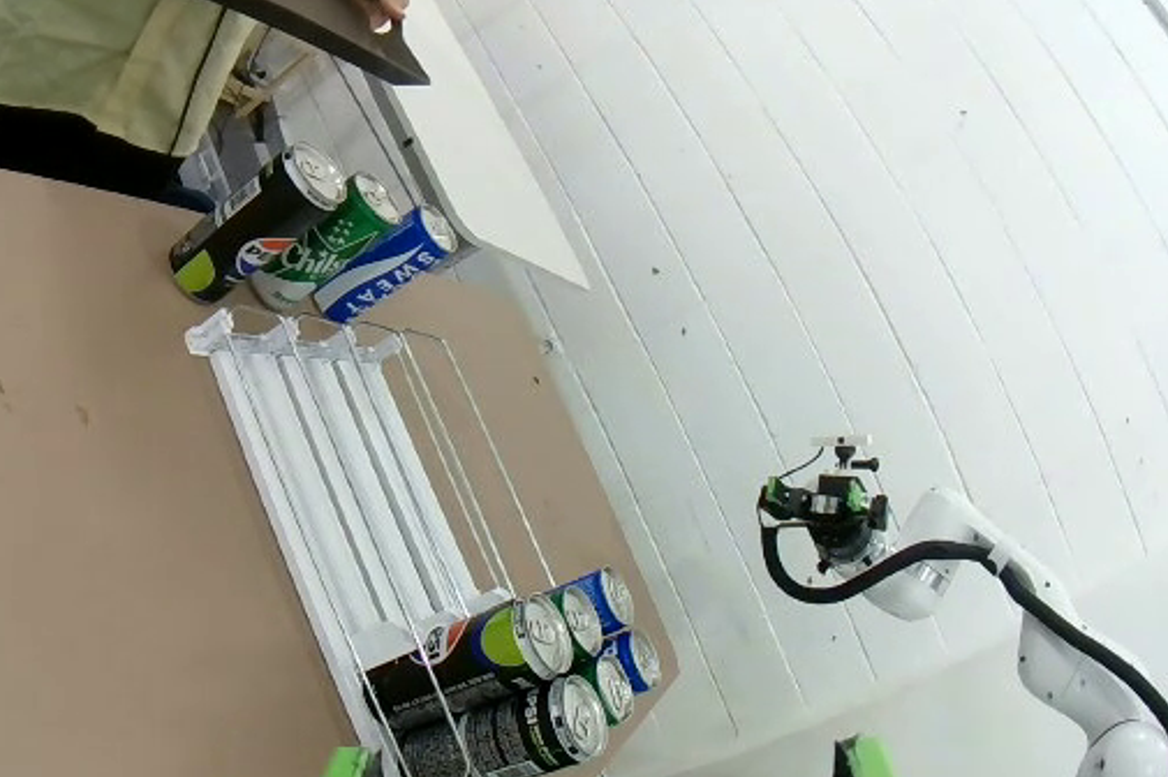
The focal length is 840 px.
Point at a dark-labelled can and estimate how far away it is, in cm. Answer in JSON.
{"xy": [549, 729], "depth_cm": 48.8}
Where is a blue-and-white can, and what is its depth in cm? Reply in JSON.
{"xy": [637, 655], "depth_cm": 64.2}
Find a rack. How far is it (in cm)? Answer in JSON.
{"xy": [324, 396], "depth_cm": 67.3}
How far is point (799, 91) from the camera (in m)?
1.769
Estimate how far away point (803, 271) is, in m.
1.811
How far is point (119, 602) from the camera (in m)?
0.429
